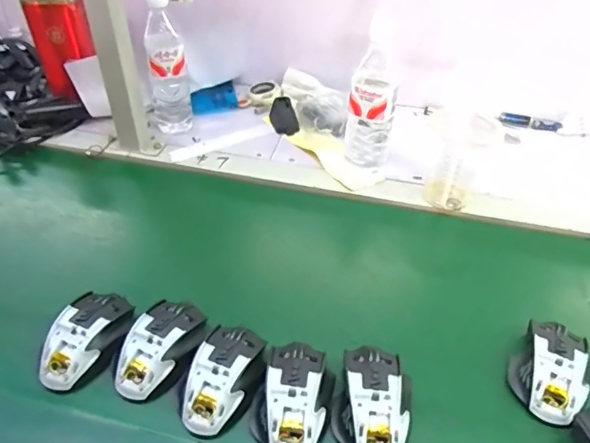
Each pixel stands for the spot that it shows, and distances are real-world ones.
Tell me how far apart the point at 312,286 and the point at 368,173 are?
0.209m

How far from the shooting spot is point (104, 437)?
486mm

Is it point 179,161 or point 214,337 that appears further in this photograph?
point 179,161

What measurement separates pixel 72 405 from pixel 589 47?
0.917 metres

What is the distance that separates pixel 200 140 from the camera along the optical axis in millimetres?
846

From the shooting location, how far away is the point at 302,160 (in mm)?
812

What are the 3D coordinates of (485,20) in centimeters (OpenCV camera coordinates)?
(31.4, -33.3, 83.1)

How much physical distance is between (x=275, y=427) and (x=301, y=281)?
37.0cm

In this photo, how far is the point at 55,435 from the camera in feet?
1.597

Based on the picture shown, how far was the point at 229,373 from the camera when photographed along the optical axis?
1.611 ft

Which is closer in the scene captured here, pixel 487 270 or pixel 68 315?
pixel 68 315

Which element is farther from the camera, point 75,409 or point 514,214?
point 514,214

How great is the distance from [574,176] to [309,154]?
0.420m

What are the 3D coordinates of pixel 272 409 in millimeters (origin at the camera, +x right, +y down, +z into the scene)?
(-22, 177, 470)

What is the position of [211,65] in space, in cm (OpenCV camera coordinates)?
(-15.4, -28.6, 91.0)

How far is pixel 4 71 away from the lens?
98.3cm

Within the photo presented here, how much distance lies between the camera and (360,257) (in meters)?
0.812

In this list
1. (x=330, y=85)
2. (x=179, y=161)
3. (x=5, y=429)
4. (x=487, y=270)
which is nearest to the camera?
(x=5, y=429)

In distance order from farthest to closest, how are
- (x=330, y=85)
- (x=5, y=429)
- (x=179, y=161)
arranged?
(x=330, y=85) > (x=179, y=161) > (x=5, y=429)

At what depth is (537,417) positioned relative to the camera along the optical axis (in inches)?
19.87

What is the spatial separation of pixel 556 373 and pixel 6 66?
108.0cm

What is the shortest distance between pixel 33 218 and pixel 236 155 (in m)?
0.321

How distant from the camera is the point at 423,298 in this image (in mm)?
775
